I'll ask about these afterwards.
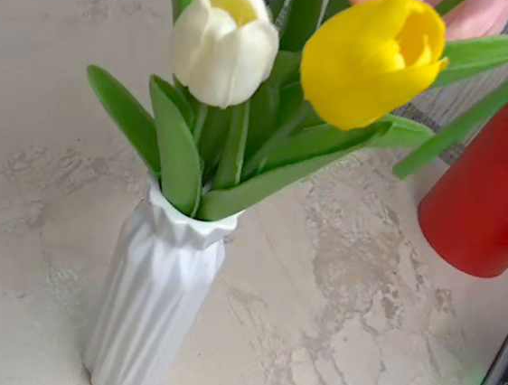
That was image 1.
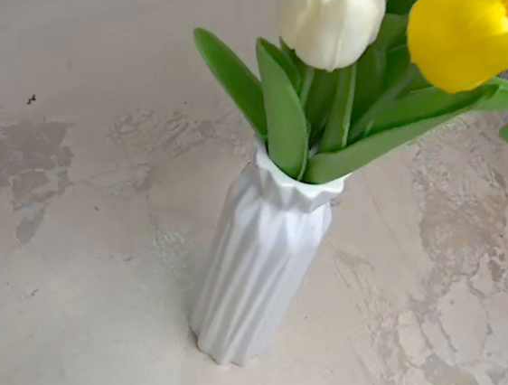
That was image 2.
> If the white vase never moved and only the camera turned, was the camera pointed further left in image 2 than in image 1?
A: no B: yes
B: yes
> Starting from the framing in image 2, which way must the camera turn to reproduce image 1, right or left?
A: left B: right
B: right
